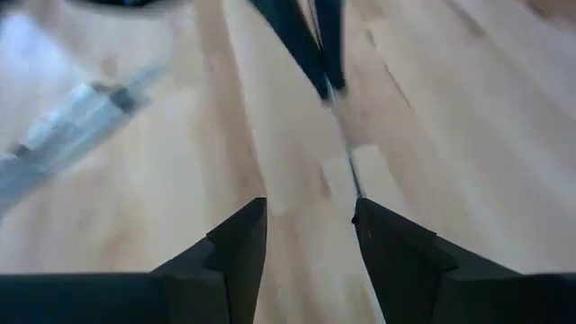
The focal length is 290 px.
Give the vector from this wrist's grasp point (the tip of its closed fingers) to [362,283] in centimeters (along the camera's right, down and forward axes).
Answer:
(3.3, 5.2, 6.4)

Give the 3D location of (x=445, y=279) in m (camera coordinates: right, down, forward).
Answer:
(0.031, 0.023, 0.057)

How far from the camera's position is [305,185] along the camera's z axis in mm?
205

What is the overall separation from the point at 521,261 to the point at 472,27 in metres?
0.193

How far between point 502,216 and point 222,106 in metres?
0.216

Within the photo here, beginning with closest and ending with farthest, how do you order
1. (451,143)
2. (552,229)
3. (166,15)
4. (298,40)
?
(298,40), (552,229), (451,143), (166,15)

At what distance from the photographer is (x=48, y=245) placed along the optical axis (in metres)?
0.216

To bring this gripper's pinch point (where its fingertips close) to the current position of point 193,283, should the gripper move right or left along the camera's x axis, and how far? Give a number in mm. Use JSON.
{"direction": "left", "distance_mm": 24}

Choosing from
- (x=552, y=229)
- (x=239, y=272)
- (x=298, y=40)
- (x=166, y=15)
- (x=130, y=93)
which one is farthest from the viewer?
(x=166, y=15)

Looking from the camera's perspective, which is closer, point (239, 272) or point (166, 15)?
point (239, 272)

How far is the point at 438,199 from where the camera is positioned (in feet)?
0.615

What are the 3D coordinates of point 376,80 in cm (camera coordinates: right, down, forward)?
(7.2, -6.7, 23.7)

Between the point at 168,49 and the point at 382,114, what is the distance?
22.4 cm

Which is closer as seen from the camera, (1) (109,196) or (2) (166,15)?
(1) (109,196)

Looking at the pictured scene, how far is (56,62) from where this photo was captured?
321 millimetres

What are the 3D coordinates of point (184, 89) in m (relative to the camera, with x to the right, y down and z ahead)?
(-0.096, -0.068, 0.268)

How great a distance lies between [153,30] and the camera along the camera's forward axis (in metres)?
0.321

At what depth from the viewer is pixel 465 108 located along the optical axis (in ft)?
0.699

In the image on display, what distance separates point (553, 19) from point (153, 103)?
0.347 meters

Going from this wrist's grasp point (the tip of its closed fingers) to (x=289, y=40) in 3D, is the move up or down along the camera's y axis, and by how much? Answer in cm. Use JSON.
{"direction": "up", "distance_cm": 6.9}

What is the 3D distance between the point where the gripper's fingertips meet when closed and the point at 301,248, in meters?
0.086

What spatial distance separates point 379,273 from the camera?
86mm

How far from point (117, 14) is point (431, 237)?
415 mm

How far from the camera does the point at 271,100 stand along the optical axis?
0.805 feet

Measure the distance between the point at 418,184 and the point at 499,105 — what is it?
0.291 feet

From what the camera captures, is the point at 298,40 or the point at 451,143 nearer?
the point at 298,40

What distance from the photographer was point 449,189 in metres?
0.189
